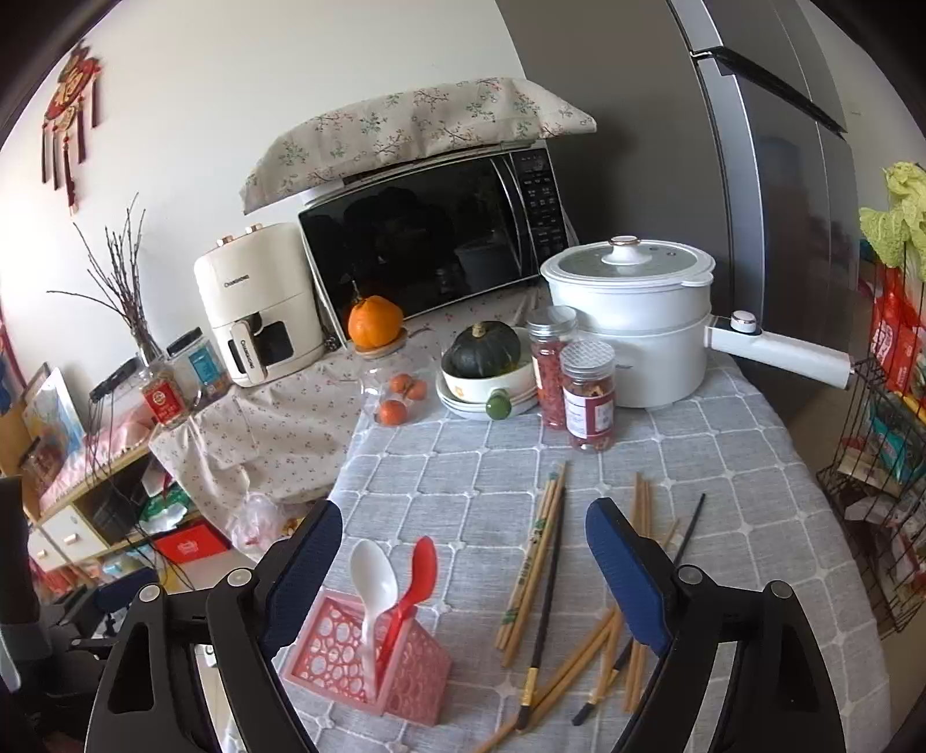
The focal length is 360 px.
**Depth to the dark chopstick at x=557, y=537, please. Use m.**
I'd say 0.313 m.

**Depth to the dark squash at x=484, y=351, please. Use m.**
I'd say 0.463 m.

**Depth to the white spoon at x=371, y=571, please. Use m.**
I'd say 0.184 m.

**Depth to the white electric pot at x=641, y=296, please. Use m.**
I'd say 0.325 m.

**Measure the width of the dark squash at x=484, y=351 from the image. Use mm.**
About 100 mm, judging by the image.

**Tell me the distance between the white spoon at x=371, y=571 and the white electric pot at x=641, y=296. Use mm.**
About 345 mm.

